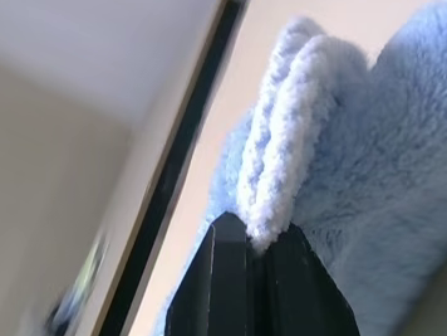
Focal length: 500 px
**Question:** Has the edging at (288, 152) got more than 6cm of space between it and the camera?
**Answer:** yes

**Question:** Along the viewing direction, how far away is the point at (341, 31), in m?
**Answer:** 0.367m

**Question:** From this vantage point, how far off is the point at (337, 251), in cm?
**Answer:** 13.0cm

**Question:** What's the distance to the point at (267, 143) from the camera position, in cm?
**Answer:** 11.9cm

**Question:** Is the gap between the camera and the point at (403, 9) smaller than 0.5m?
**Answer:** yes

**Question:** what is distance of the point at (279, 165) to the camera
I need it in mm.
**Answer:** 110mm

